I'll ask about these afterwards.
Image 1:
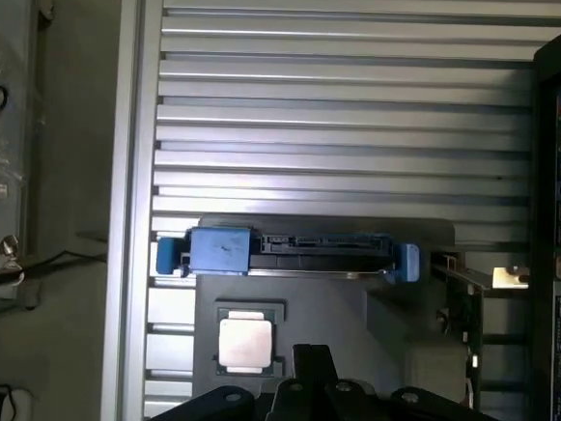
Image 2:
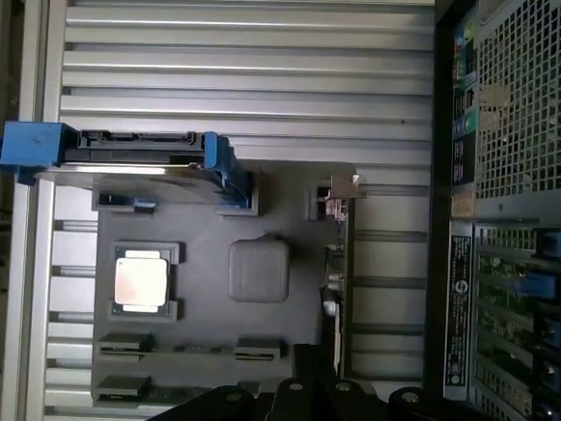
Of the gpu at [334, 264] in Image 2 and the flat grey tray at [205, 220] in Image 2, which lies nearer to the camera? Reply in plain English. Of the gpu at [334, 264] in Image 2 and the flat grey tray at [205, 220] in Image 2, the lower depth value goes to the gpu.
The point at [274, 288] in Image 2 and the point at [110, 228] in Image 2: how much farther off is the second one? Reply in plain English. Measured from the camera, the point at [110, 228] in Image 2 sits behind the point at [274, 288] in Image 2 by 14.5 cm.
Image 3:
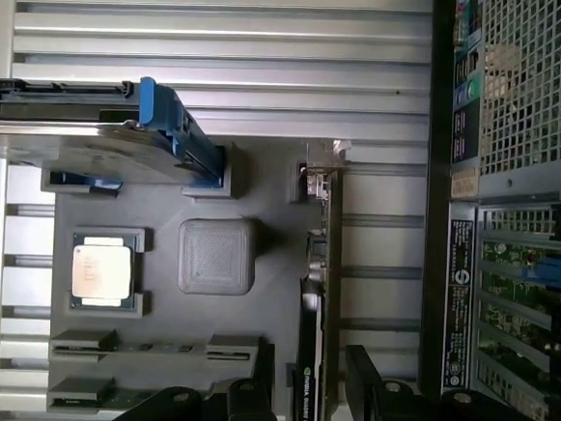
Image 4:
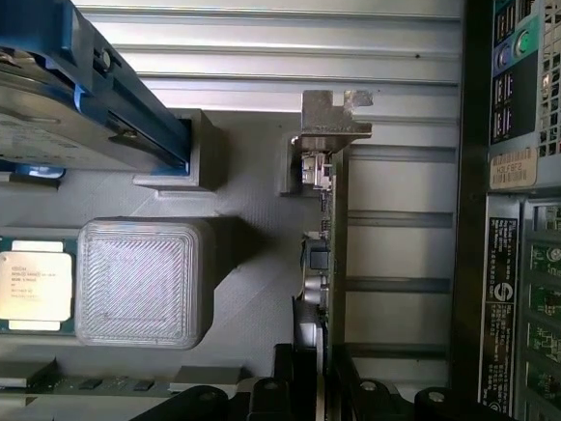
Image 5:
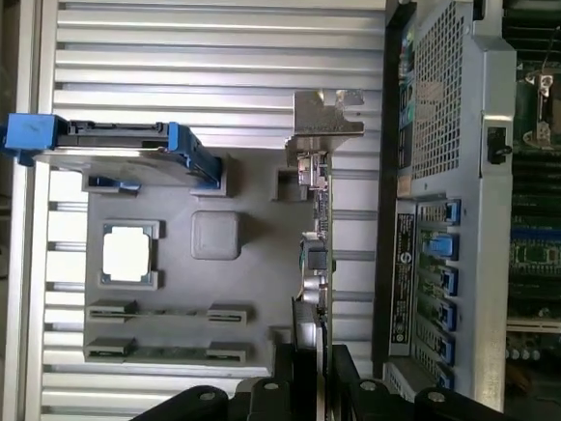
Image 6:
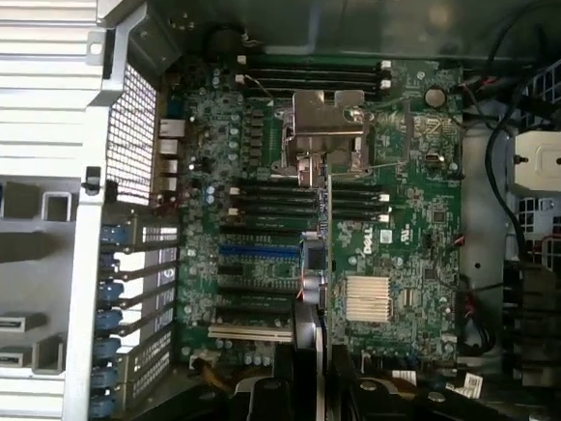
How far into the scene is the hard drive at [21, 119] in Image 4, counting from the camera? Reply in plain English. Along the camera's viewing axis, the hard drive at [21, 119] in Image 4 is 11.4 cm out.
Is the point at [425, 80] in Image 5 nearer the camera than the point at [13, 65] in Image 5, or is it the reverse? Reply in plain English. Depth-wise, of the point at [425, 80] in Image 5 and the point at [13, 65] in Image 5, the nearer is the point at [425, 80] in Image 5.
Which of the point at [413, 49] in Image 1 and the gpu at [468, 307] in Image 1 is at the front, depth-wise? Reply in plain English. Between the point at [413, 49] in Image 1 and the gpu at [468, 307] in Image 1, the one more in the foreground is the gpu at [468, 307] in Image 1.
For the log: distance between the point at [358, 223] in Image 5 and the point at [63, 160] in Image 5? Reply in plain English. Between the point at [358, 223] in Image 5 and the point at [63, 160] in Image 5, the distance is 25.5 cm.
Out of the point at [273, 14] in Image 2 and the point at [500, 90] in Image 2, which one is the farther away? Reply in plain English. Between the point at [500, 90] in Image 2 and the point at [273, 14] in Image 2, the one that lies farther from the camera is the point at [273, 14] in Image 2.
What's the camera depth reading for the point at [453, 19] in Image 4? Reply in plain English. The point at [453, 19] in Image 4 has a depth from the camera of 23.0 cm.
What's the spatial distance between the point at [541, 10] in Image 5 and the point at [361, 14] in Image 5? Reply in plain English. The direct distance between the point at [541, 10] in Image 5 and the point at [361, 14] in Image 5 works out to 16.3 cm.
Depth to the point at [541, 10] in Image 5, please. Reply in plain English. The point at [541, 10] in Image 5 sits 34.7 cm from the camera.
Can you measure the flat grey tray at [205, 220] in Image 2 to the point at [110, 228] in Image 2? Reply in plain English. Going straight from the flat grey tray at [205, 220] in Image 2 to the point at [110, 228] in Image 2 covers 8.2 cm.
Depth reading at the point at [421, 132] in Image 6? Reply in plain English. Judging by eye, the point at [421, 132] in Image 6 is 38.9 cm from the camera.
